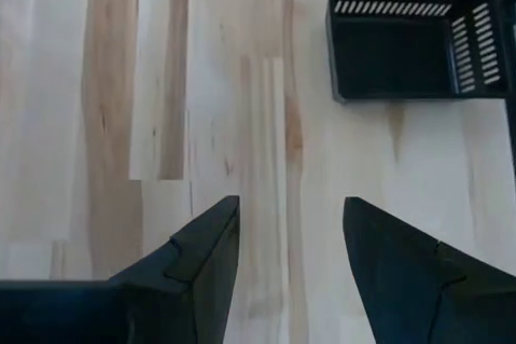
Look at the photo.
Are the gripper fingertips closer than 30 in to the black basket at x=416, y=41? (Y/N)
Y
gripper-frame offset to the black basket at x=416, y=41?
right by 5.5 in / up by 1.6 in / forward by 10.6 in
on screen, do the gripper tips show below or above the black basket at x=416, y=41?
below
